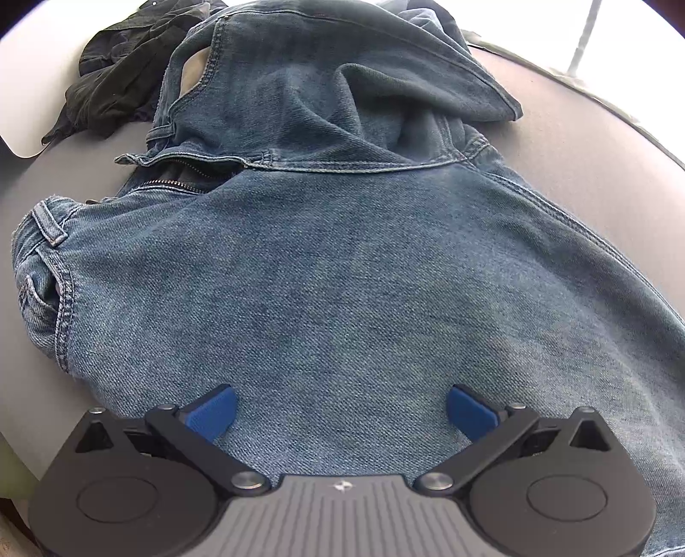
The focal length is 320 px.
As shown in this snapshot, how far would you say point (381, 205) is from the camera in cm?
17.4

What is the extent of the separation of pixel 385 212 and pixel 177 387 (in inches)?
5.63

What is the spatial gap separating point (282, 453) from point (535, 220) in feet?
0.666

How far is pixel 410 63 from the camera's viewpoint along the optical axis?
0.660 ft

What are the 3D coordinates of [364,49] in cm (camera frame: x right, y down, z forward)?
(1.9, -22.1, 20.1)

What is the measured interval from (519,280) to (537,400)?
68mm

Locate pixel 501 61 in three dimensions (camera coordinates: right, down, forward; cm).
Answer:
(25.0, -39.5, 34.1)

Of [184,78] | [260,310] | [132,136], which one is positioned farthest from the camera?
[132,136]

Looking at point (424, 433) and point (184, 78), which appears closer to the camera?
point (424, 433)

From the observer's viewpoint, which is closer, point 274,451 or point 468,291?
point 274,451

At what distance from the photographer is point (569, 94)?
0.315m

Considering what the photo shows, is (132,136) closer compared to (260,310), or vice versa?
(260,310)

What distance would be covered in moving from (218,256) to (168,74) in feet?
0.685

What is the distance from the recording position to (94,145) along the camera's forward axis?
263 mm

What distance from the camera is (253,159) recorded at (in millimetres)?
183

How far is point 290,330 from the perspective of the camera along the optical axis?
0.499 feet

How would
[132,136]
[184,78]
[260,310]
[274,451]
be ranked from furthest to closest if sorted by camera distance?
[132,136] → [184,78] → [260,310] → [274,451]

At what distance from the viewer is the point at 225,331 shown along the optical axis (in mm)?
150

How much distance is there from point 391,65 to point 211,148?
15.8cm

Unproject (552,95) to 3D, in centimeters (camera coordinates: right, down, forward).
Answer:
(30.0, -31.0, 30.4)

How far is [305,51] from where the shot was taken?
19.8 centimetres

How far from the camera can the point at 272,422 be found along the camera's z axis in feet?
0.453

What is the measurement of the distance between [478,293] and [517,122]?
9.64 inches
